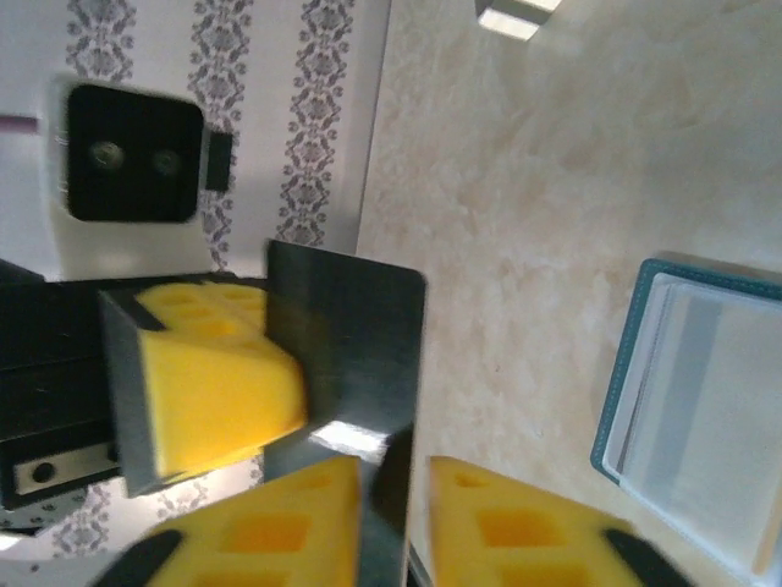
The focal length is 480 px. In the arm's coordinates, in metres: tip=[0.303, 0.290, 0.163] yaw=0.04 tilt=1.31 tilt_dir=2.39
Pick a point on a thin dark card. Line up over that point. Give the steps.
Thin dark card: pixel (350, 355)
Spot straight below the gripper: (394, 480)
Offset right in the image ≈ 0.003 m
Offset up in the image ≈ 0.023 m
Image right, in the arm's axes = (cos(yaw), sin(yaw)) = (cos(0.04), sin(0.04)) = (0.999, 0.040)
Image up, in the arm's axes = (-sin(yaw), cos(yaw)) = (-0.040, 0.999)
Move = offset right × image right + offset up × image up = 0.003 × (0.999, 0.040) + 0.023 × (-0.040, 0.999) = (0.002, 0.023) m
Goal = tip + move = (0.303, 0.290) + (0.002, 0.023) = (0.305, 0.313) m
Length of the move = √(0.002² + 0.023²) = 0.023 m
Lined up already (within 0.02 m)? 0.023 ≥ 0.02, so no
